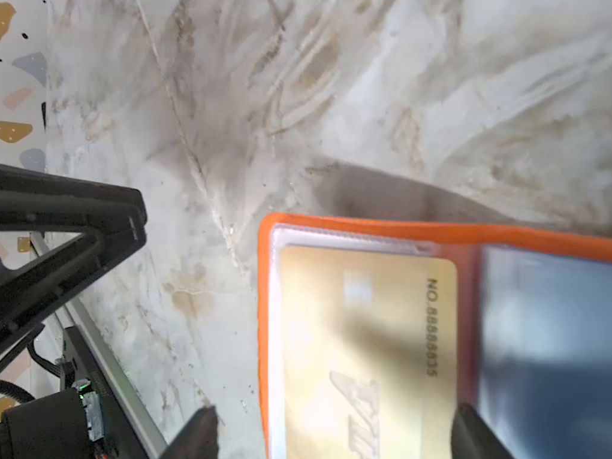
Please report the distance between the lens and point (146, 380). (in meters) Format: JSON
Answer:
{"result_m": 0.304}
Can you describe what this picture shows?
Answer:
A gold card sits in a clear pocket of an orange-edged holder on a marble-patterned surface, with black robot parts at the left and dark gripper tips at the bottom.
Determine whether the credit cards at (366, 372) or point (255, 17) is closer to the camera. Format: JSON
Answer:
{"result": "credit cards at (366, 372)"}
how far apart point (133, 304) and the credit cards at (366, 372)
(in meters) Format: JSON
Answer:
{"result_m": 0.244}
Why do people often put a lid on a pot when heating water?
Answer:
A lid traps heat, so the water boils sooner.
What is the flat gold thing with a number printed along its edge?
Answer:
A plastic-looking card
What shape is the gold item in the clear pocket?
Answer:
Rectangular with rounded corners
